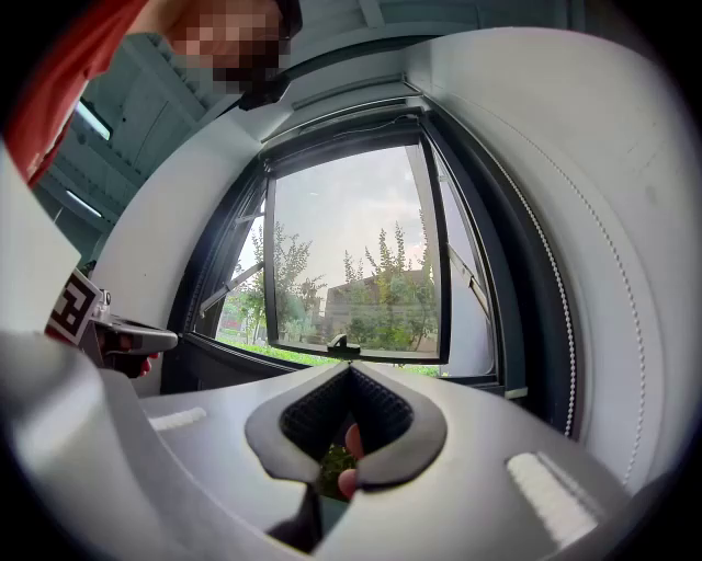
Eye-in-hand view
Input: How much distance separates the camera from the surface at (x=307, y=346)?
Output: 24.1 in
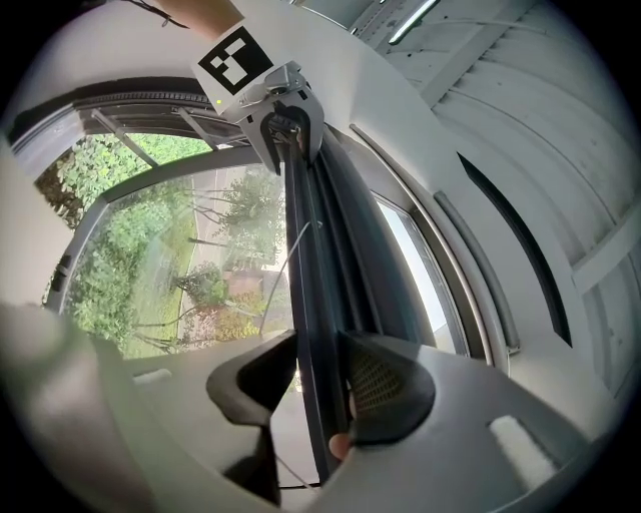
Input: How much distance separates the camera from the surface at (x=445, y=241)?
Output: 6.0 in
